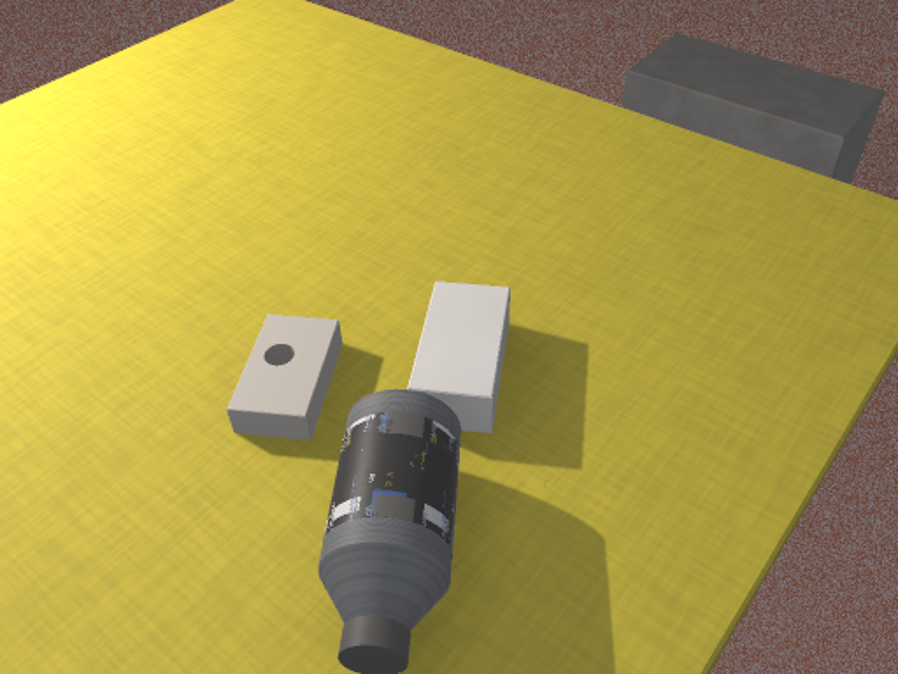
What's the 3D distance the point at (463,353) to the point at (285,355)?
115mm

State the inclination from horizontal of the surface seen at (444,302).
0 deg

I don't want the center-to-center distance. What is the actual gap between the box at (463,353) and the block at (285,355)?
55mm

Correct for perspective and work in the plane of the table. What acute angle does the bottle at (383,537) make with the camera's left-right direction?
86 deg

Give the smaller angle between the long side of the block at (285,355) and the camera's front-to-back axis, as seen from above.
10 deg

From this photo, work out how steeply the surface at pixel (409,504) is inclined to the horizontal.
22 deg

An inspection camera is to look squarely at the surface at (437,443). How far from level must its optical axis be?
46 deg

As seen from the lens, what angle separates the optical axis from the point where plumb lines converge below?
45 deg

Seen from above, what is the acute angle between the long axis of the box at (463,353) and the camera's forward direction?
11 deg

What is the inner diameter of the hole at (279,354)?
18mm

